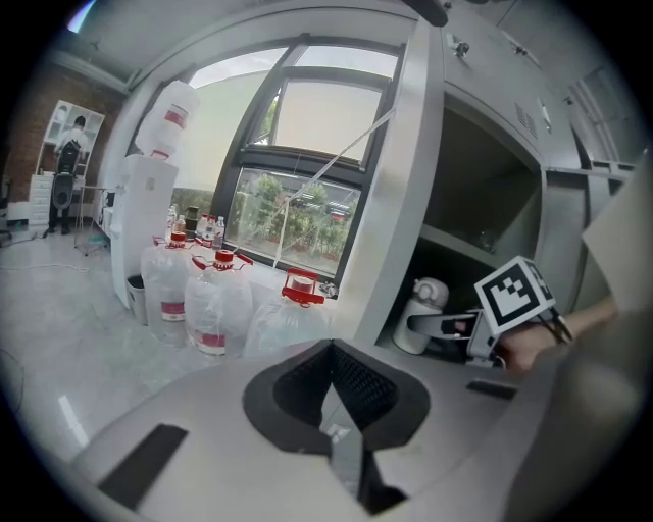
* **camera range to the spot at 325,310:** 0.614 m
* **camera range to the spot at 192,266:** 0.436 m
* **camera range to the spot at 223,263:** 0.463 m
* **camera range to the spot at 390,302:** 0.172 m
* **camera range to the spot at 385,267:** 0.167 m
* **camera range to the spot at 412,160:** 0.147 m
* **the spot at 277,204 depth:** 0.928 m
